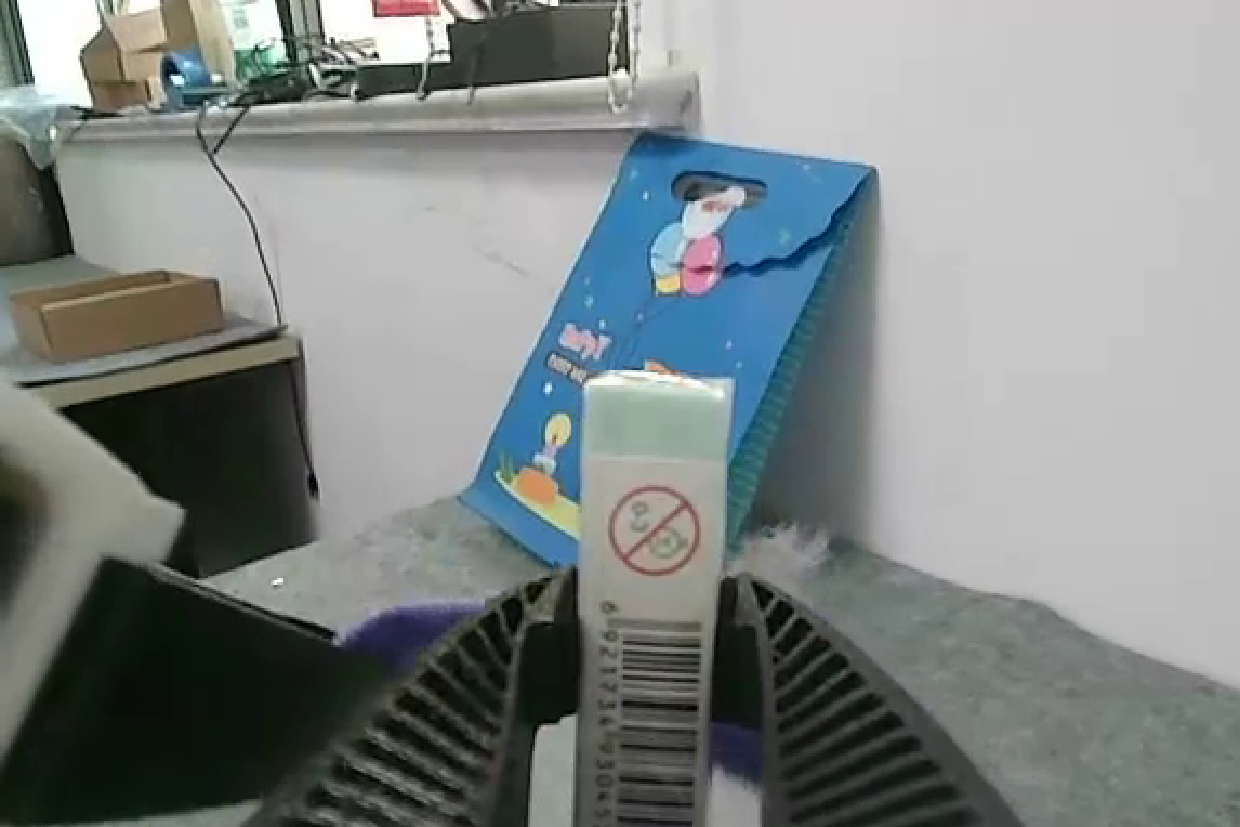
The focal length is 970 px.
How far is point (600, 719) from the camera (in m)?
0.116
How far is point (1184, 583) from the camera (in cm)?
44.6
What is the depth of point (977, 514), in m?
0.516
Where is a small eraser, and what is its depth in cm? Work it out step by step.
Pixel: (656, 431)
Edges: (580, 627), (712, 634)
Apparent size = sqrt((712 - 580)**2 + (634 - 627)**2) = 132 px
Actual size ~ 1.6 cm
Distance from the camera = focal length * actual size / apparent size = 970 * 1.6 / 132 = 11.8 cm
